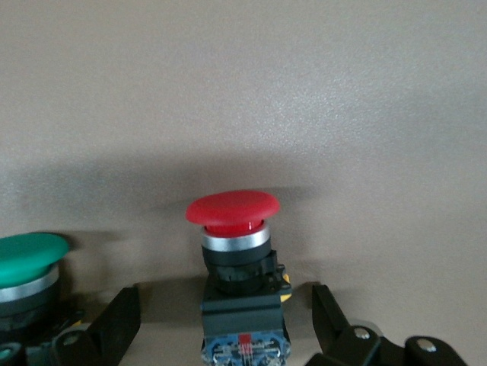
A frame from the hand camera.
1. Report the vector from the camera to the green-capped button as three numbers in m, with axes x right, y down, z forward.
(-0.091, 0.030, 0.122)
